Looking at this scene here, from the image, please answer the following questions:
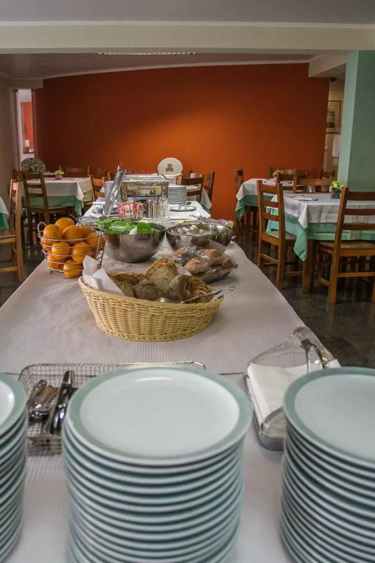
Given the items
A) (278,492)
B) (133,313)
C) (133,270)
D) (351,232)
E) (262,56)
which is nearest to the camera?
(278,492)

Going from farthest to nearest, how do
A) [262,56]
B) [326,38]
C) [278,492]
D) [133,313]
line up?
[262,56] > [326,38] > [133,313] > [278,492]

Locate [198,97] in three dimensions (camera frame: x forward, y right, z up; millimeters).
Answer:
(8051, 188, 3265)

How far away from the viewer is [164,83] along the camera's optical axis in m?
8.04

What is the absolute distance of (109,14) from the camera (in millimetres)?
4544

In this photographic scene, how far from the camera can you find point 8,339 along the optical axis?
3.46 ft

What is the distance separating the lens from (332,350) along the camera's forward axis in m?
2.85

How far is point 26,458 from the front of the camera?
1.85ft

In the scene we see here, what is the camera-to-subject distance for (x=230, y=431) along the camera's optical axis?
0.49 metres

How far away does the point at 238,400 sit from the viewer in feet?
1.81

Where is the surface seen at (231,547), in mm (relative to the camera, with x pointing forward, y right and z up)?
(511, 46, -286)

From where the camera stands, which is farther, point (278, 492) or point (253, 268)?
point (253, 268)

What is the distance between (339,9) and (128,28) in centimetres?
213

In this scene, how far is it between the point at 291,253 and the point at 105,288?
473 cm

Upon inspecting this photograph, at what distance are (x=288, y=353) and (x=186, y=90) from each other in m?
7.96

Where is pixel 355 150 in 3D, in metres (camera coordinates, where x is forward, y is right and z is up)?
(5.41, 1.92, 1.52)

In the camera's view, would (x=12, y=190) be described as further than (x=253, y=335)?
Yes

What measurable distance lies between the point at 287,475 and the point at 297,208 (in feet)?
11.9

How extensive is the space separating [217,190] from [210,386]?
26.4 feet

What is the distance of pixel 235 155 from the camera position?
8279 millimetres

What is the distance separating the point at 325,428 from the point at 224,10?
4908 mm

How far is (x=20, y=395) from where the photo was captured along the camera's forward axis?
0.54m

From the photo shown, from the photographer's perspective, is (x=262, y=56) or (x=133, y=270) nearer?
(x=133, y=270)
